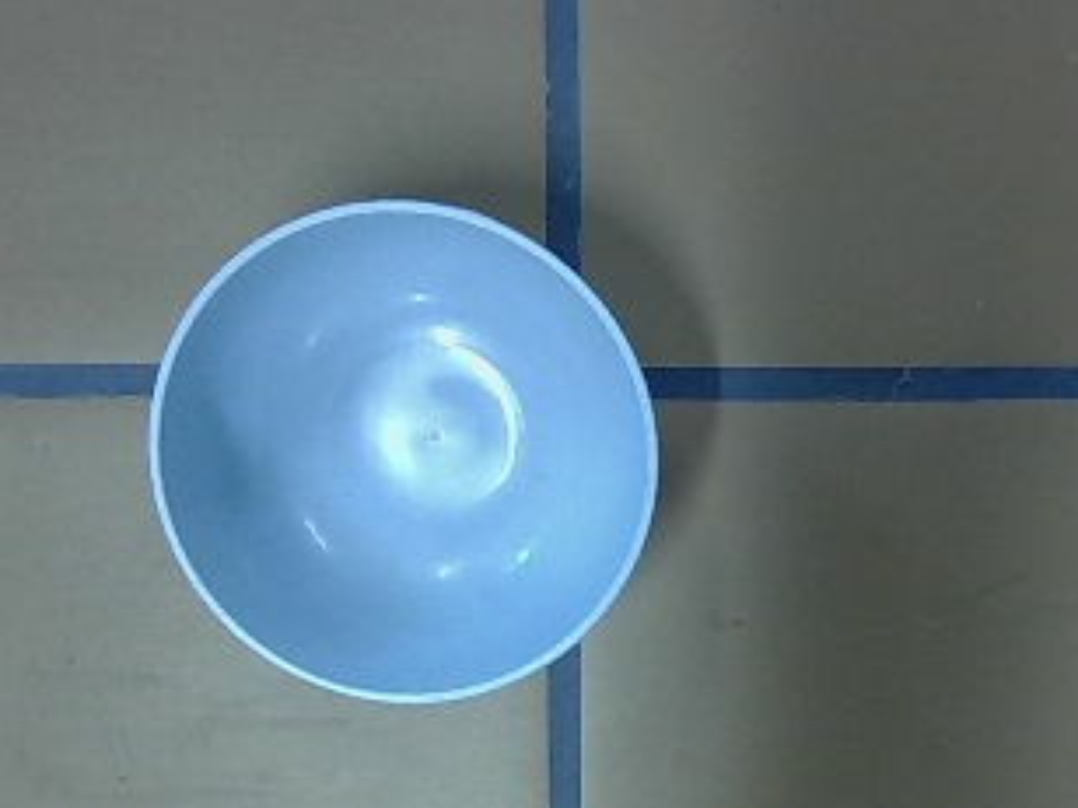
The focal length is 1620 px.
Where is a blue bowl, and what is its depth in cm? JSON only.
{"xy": [400, 431], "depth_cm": 48.5}
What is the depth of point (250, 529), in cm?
46.5
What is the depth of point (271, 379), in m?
0.465
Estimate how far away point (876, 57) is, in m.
0.466
